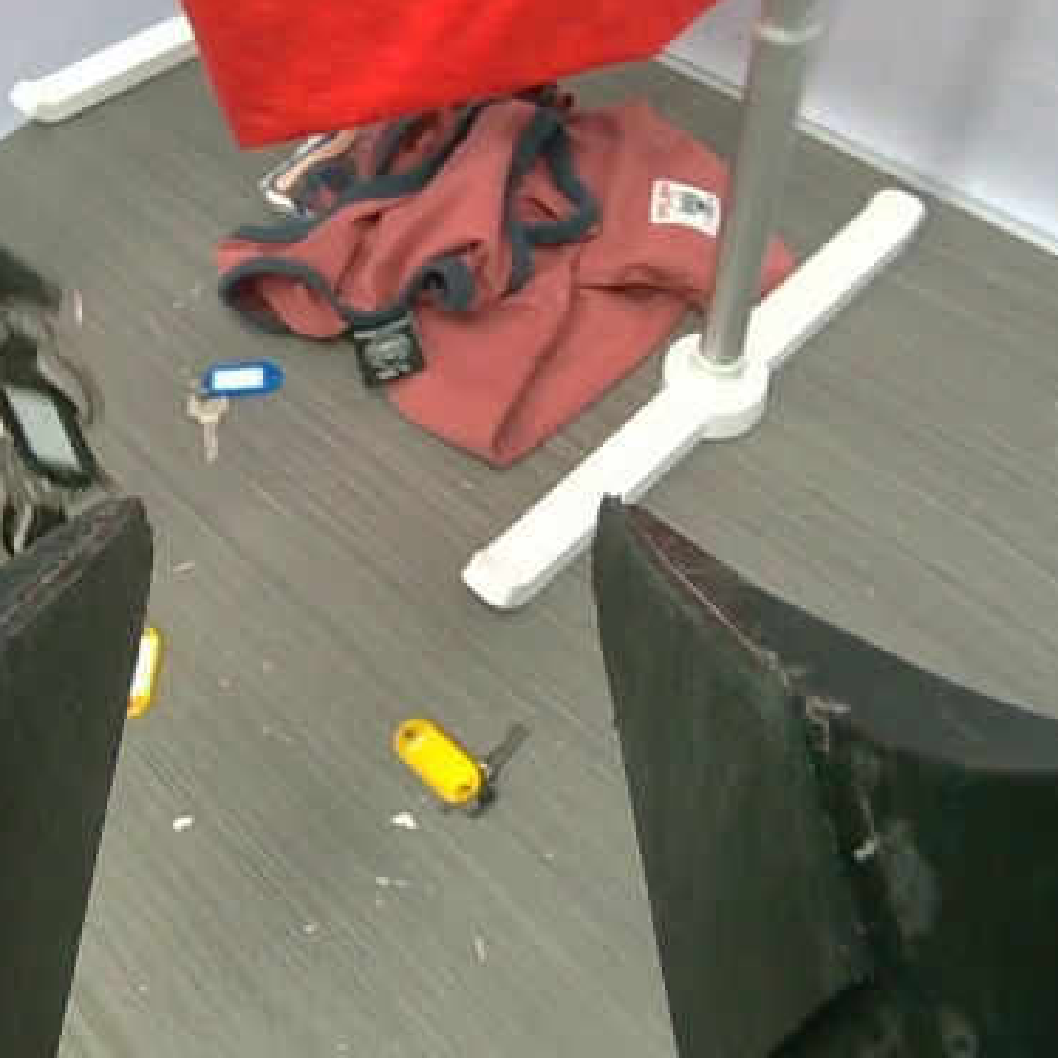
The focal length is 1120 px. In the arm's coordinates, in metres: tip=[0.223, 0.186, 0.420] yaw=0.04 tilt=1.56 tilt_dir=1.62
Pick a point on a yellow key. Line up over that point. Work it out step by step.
Yellow key: pixel (442, 762)
Where the gripper would land: (473, 1040)
Error right in the image ≈ -0.009 m
Error up in the image ≈ 0.115 m
Image right, in the arm's axes = (cos(yaw), sin(yaw)) = (cos(0.04), sin(0.04)) = (0.999, 0.040)
Image up, in the arm's axes = (-sin(yaw), cos(yaw)) = (-0.040, 0.999)
Move = error right × image right + error up × image up = -0.009 × (0.999, 0.040) + 0.115 × (-0.040, 0.999) = (-0.014, 0.115) m
Target = tip + move = (0.223, 0.186) + (-0.014, 0.115) = (0.209, 0.301) m
Distance to move = √((-0.014)² + 0.115²) = 0.116 m
Lined up before the move (within 0.02 m)? 0.116 ≥ 0.02, so no
